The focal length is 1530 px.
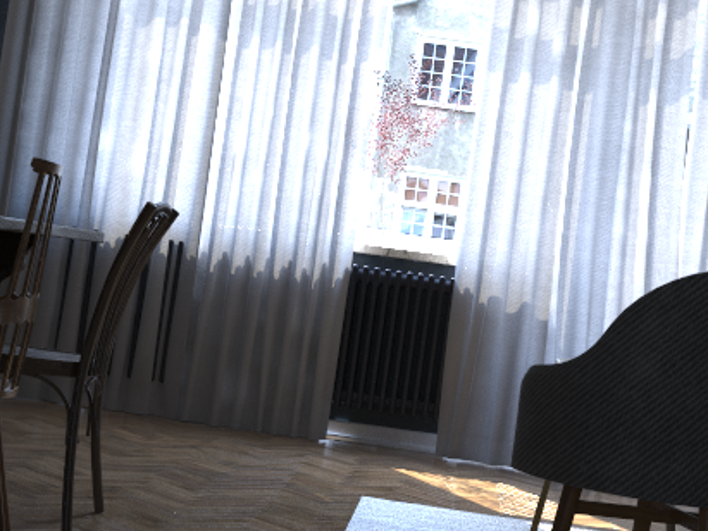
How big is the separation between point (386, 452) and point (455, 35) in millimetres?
1875

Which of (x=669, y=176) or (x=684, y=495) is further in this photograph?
(x=669, y=176)

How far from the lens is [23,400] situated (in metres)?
6.39

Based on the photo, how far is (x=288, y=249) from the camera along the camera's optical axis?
252 inches

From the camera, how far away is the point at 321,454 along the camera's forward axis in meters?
5.92

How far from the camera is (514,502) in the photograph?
17.3ft

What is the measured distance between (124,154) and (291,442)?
140cm

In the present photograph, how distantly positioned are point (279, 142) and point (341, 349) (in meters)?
0.90

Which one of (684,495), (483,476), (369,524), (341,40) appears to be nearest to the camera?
(684,495)

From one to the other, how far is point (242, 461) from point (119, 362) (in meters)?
1.21

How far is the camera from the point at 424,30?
6.76 m

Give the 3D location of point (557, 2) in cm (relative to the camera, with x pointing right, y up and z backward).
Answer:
(85, 109, -631)

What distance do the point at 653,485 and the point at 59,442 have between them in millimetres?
2858

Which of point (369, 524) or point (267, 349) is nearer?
point (369, 524)

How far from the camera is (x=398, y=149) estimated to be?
6766 mm

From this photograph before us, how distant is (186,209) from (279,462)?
4.65ft

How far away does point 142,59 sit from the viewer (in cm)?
646

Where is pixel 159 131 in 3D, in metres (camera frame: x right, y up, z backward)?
(-0.82, 0.57, -6.46)

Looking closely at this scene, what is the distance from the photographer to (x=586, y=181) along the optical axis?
6.29 meters

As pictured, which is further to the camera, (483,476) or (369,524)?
(483,476)

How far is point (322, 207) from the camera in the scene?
6334 millimetres

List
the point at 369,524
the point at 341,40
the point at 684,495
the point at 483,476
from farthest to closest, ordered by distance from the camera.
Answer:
the point at 341,40 → the point at 483,476 → the point at 369,524 → the point at 684,495

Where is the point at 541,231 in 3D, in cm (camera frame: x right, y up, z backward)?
(78, 14, -630)
